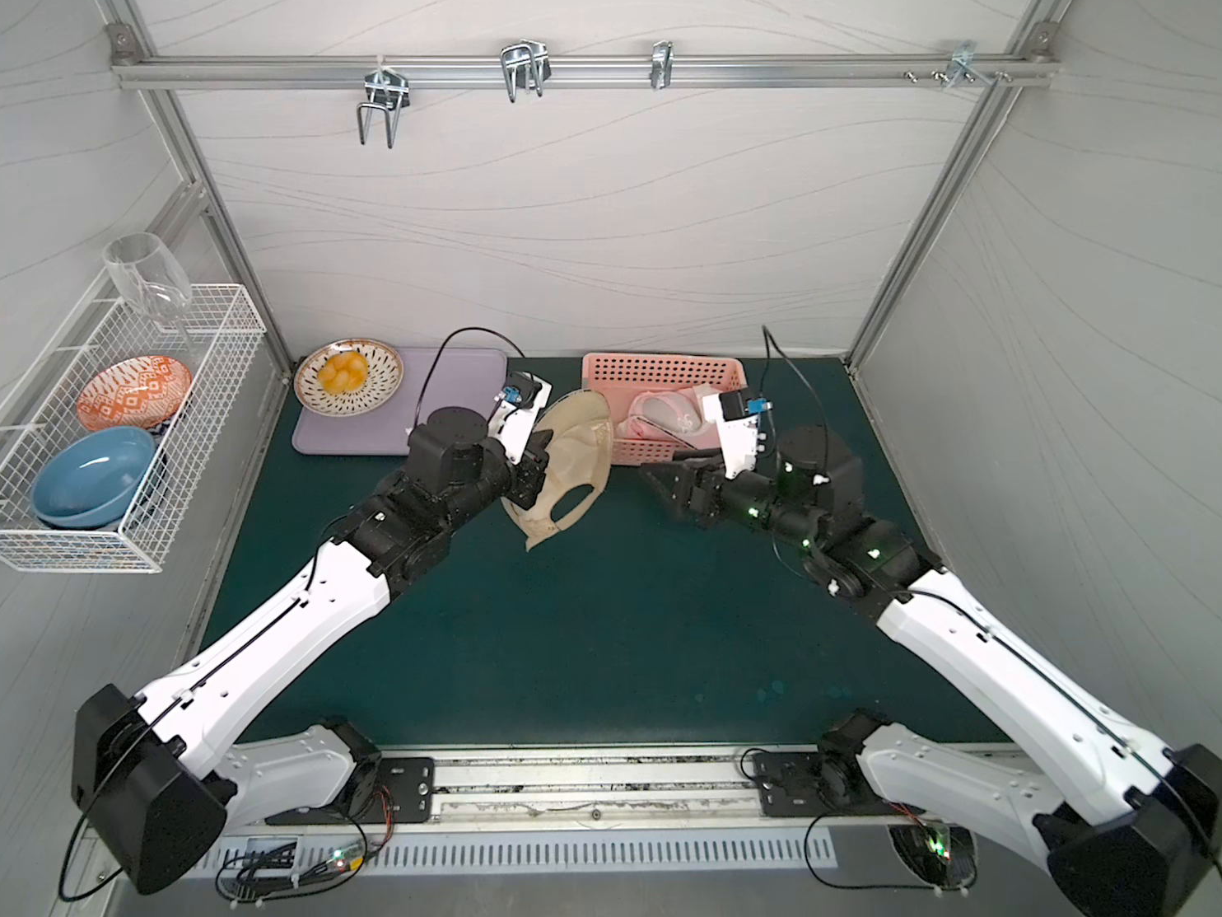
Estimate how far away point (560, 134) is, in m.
0.915
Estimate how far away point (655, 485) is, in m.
0.680
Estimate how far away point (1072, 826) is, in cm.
45.2
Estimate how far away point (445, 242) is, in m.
1.070
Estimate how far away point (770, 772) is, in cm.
76.1
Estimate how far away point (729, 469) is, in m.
0.631
